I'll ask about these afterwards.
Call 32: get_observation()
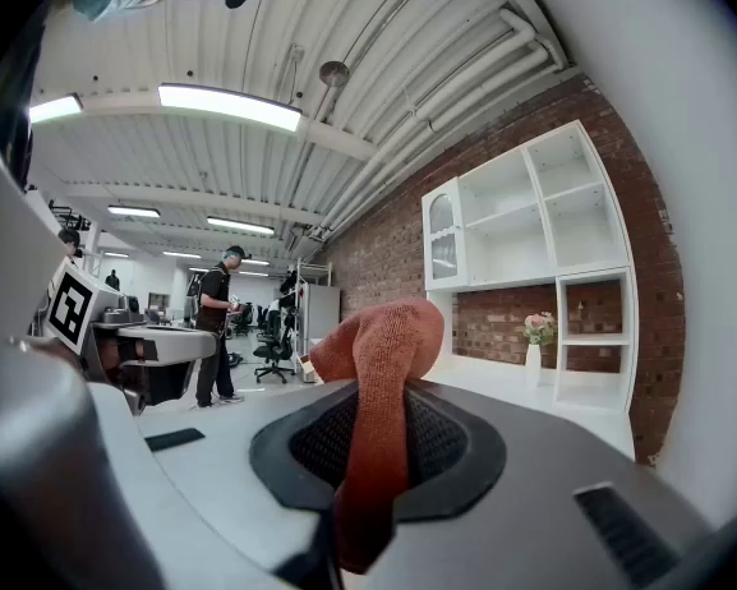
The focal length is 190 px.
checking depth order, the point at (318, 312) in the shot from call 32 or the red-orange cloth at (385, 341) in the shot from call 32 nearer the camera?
The red-orange cloth at (385, 341) in the shot from call 32.
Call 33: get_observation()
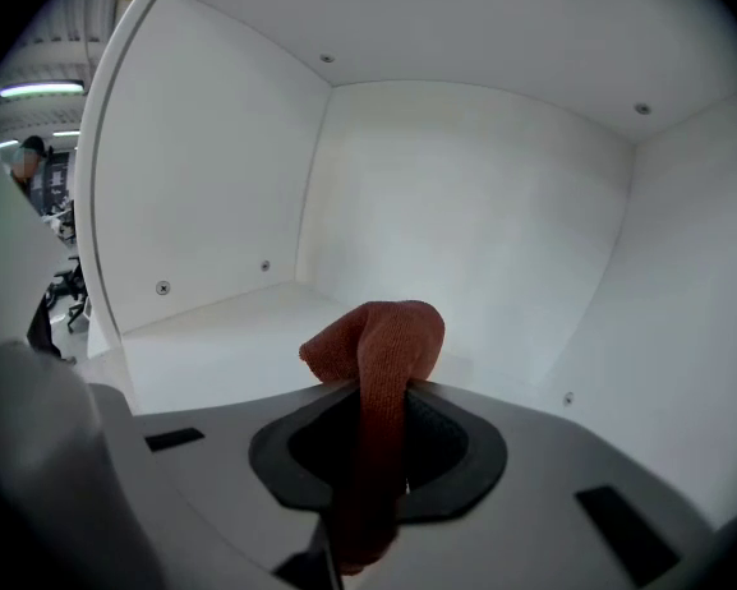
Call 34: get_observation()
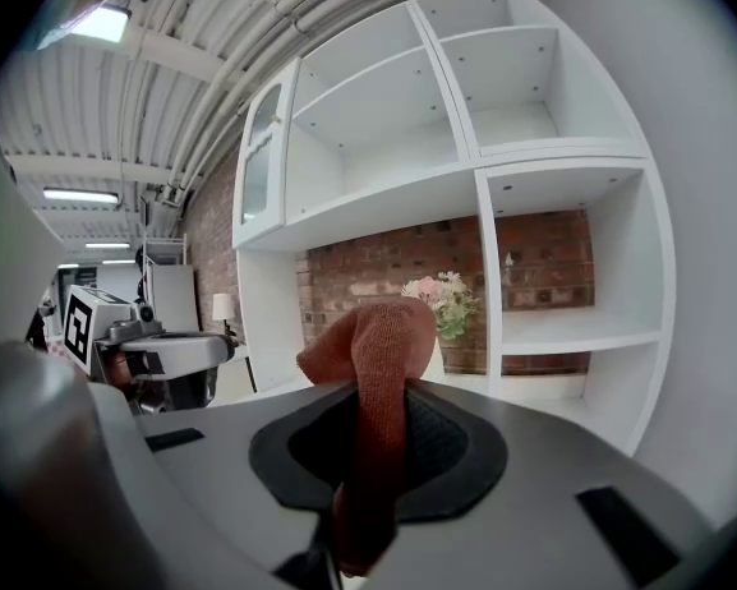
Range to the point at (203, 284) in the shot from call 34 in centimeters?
185 centimeters.
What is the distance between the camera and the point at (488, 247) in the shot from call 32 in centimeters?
103 centimeters.
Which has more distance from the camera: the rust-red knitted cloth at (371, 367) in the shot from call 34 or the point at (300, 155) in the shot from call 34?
The point at (300, 155) in the shot from call 34.
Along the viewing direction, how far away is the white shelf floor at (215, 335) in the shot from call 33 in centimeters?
17 centimeters.
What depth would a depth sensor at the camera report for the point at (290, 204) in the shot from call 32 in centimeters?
319 centimeters.
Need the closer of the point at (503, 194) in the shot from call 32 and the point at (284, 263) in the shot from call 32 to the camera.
The point at (503, 194) in the shot from call 32.
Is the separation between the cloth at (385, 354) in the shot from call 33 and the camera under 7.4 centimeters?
Nope.
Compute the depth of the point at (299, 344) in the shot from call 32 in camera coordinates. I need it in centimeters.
308 centimeters.
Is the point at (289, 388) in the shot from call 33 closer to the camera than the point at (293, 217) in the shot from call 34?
Yep.
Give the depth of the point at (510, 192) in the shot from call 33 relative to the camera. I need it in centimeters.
14 centimeters.
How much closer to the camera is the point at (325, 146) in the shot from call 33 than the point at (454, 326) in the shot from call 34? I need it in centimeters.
18 centimeters.
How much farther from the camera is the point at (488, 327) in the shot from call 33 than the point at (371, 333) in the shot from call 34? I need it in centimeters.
8 centimeters.
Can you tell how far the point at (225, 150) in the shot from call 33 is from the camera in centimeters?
14 centimeters.
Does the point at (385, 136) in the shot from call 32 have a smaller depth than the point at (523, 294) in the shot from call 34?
Nope.
